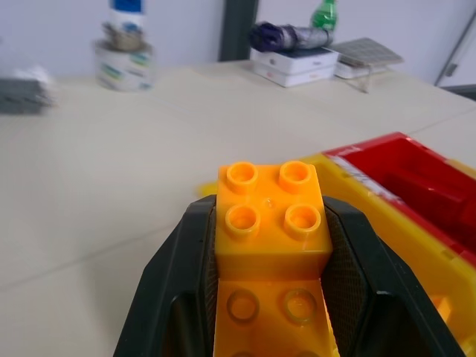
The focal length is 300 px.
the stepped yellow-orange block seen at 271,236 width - 3 cm
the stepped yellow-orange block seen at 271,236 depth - 8 cm
